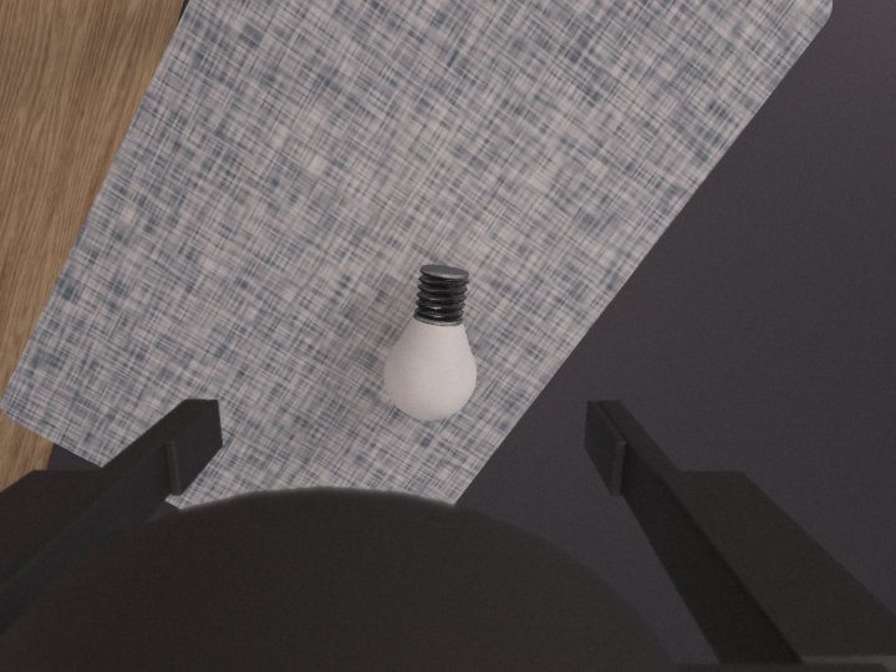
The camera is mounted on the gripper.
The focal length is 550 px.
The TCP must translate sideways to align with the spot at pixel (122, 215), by 158 millimetres left.
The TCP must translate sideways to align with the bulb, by 7 millimetres right.
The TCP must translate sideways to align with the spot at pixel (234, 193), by 97 millimetres left.
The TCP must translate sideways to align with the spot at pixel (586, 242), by 89 millimetres right.
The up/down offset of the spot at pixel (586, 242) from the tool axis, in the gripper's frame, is 36 millimetres up.
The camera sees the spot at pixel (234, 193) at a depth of 287 millimetres.
